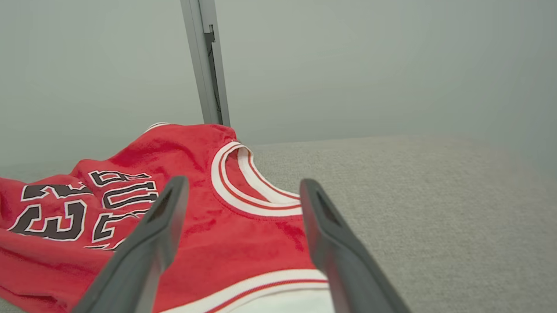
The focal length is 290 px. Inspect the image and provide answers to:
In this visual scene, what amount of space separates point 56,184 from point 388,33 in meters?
0.628

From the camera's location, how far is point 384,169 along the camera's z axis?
335 mm

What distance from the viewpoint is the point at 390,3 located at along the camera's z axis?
22.75 inches

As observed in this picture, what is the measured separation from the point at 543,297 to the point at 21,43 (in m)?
0.906

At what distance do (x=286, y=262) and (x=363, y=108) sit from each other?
0.544 m

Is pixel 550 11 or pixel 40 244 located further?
pixel 550 11

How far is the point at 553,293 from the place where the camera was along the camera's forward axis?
19.8cm

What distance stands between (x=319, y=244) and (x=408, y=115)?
68.1 cm

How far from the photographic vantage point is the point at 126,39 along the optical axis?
0.584 meters

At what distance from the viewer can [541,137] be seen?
0.721 meters

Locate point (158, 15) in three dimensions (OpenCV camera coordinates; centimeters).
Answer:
(-24.4, -29.0, 56.8)

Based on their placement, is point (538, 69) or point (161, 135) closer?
point (161, 135)

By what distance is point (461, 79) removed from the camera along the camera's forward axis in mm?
653

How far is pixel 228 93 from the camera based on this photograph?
653 mm

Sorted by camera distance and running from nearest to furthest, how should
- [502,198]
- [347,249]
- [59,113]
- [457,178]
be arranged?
[347,249] → [502,198] → [457,178] → [59,113]

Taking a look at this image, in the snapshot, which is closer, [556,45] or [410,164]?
[410,164]

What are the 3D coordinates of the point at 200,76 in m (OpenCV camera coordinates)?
(-0.177, -0.180, 0.635)

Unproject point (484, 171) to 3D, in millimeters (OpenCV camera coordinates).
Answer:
(226, 16, 333)

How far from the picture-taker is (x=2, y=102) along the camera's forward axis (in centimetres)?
62.8

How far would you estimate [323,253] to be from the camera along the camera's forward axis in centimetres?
8.2

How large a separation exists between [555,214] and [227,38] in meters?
0.567

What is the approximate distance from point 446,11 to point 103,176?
2.188 ft

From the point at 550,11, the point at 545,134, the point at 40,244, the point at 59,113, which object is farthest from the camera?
the point at 545,134
